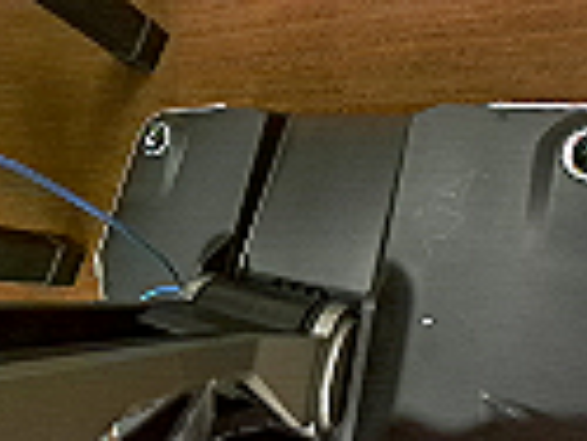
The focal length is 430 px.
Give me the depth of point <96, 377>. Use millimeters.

Point <96, 377> sits about 179 mm away.

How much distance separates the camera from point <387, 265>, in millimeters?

440 mm from the camera.

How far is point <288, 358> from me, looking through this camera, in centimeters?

32.6 cm.

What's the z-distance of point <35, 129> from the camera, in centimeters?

About 99.9 cm from the camera.

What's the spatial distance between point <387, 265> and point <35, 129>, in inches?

I get 37.3 in.

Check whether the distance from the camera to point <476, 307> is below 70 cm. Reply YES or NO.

YES

